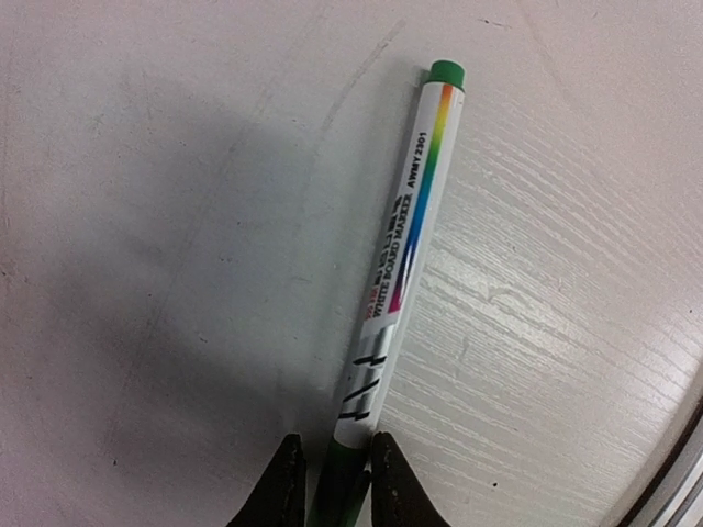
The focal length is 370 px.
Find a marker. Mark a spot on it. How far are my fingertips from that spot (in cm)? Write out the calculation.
Where the fingertips would meet: at (343, 445), depth: about 9.4 cm
Marker: at (343, 483), depth: about 8.8 cm
Ahead = object depth - fingertip depth = 8.8 - 9.4 = -0.6 cm
Right of the fingertips: about 0.0 cm
Down from the fingertips: about 0.9 cm
Distance = sqrt(ahead^2 + right^2 + down^2) = sqrt((-0.6)^2 + 0.0^2 + 0.9^2) = 1.1 cm
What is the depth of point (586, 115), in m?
0.09
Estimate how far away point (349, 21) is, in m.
0.09
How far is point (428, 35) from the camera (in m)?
0.09
